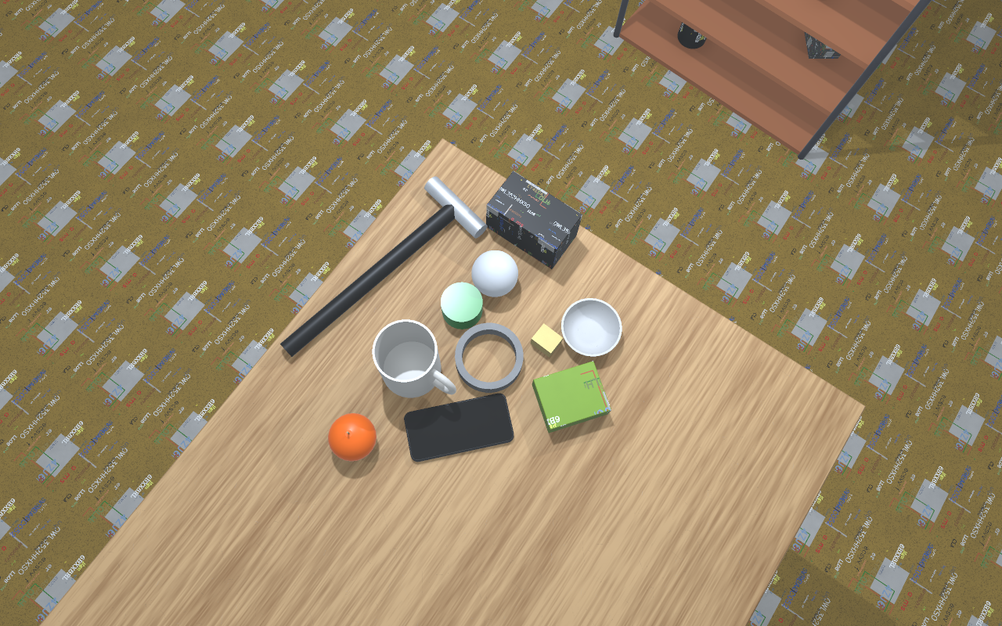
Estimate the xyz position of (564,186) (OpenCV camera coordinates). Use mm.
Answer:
(163, -327, 1961)

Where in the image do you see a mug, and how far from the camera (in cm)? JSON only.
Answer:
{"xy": [409, 359], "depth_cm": 107.0}

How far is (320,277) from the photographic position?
1.866m

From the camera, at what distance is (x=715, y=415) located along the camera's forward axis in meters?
1.061

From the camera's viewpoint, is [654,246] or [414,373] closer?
[414,373]

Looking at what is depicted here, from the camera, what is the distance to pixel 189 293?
6.054 ft

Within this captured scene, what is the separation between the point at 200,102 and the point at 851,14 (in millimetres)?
1614

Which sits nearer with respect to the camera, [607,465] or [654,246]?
[607,465]

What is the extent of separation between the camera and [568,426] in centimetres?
104.3

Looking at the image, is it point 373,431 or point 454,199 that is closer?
point 373,431

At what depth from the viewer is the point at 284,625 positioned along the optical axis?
3.160 feet

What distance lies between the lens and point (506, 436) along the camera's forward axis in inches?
40.80

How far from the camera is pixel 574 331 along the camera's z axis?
3.575 feet

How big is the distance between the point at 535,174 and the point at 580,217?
931mm

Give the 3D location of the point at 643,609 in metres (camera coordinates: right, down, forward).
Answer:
(0.185, 0.384, 0.980)

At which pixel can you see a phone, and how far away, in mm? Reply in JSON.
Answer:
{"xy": [458, 427], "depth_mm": 1038}

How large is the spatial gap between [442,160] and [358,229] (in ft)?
2.568

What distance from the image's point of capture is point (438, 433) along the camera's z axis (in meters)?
1.035

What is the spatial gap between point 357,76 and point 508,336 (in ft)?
4.124
